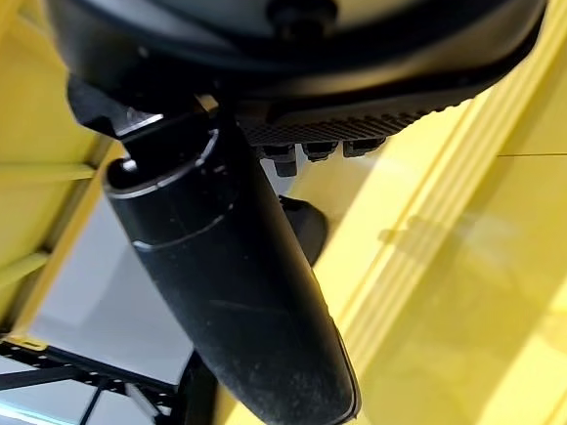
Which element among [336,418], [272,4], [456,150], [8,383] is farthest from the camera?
[8,383]

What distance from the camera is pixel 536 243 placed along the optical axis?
18.01 inches

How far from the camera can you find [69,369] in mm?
675

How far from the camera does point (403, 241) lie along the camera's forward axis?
0.275m

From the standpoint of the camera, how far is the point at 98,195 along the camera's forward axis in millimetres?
613

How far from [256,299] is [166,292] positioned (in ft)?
0.065

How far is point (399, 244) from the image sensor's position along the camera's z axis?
27.5 cm

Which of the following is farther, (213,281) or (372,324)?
(372,324)

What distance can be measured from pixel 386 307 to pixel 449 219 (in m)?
0.103

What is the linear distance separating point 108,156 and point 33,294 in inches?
13.25

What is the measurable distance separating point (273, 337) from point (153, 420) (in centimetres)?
72.8

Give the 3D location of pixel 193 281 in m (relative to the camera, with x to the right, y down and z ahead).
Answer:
(-0.019, 0.015, 0.062)

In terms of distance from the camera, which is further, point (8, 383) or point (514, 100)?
point (8, 383)

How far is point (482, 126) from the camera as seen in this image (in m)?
0.270

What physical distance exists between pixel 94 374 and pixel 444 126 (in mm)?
870

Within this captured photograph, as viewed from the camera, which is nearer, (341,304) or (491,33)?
(491,33)

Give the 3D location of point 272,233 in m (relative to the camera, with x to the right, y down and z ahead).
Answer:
(-0.002, 0.004, 0.063)

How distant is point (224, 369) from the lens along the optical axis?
0.232 ft

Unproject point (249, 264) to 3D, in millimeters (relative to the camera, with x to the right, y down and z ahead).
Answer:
(-7, 11, 61)

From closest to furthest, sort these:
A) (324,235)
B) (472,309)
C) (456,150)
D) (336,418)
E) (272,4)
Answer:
1. (272,4)
2. (336,418)
3. (456,150)
4. (324,235)
5. (472,309)

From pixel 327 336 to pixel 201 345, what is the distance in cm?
3.2

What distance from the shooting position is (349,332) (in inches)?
10.98

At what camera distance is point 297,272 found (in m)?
0.069
